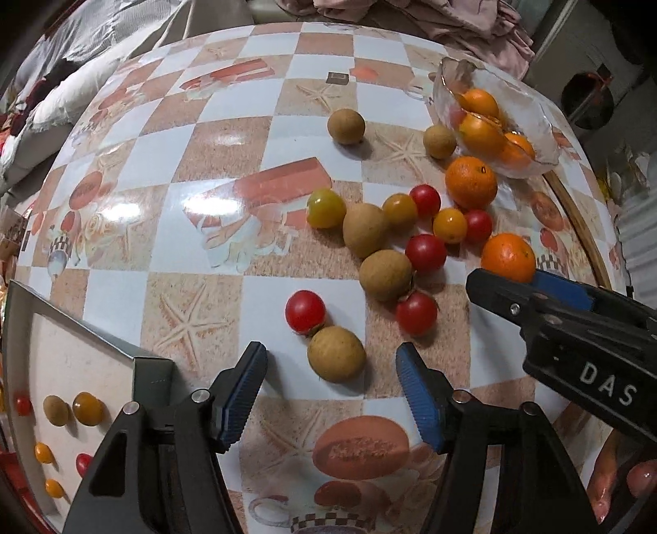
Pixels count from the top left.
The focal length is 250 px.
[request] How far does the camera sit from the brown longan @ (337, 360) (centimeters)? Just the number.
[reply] 10.6
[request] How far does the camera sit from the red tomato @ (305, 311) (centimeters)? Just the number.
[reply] 11.4
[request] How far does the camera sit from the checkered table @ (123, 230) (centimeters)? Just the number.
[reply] 13.2
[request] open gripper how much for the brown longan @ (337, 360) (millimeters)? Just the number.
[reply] 28
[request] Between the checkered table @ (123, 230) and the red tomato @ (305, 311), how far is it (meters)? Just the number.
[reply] 0.144
